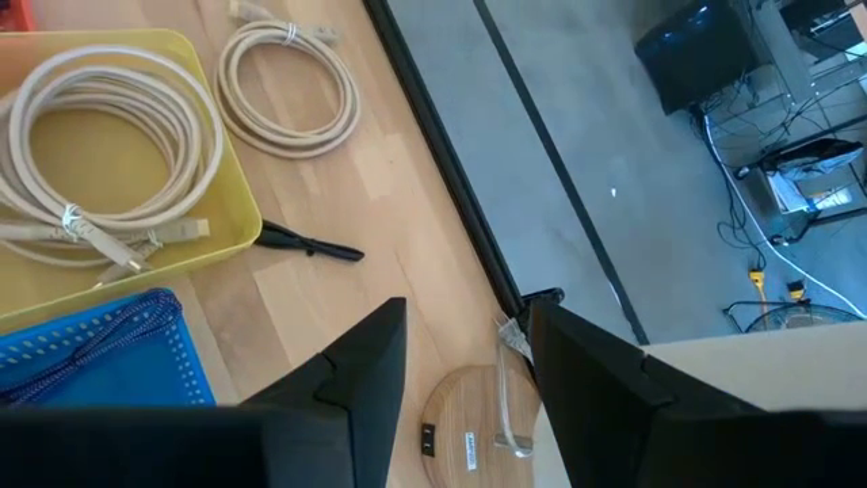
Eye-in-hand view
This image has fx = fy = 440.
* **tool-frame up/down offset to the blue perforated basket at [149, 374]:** Down 15.2 cm.
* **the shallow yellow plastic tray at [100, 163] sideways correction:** Left 27.9 cm.
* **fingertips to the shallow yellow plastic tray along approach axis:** 25.7 cm.
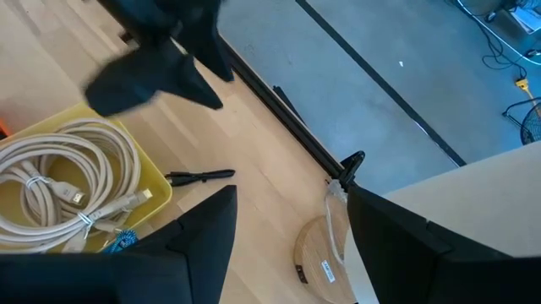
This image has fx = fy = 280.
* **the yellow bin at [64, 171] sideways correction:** Left 31.1 cm.
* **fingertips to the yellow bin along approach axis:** 26.6 cm.
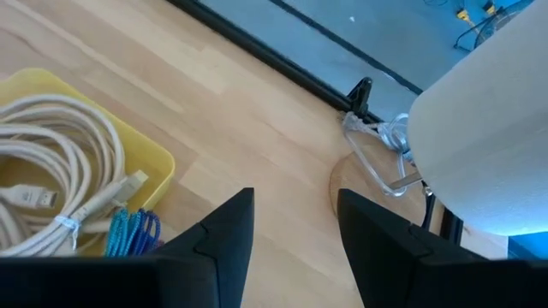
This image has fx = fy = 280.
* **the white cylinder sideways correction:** Right 13.4 cm.
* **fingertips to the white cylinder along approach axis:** 9.2 cm.
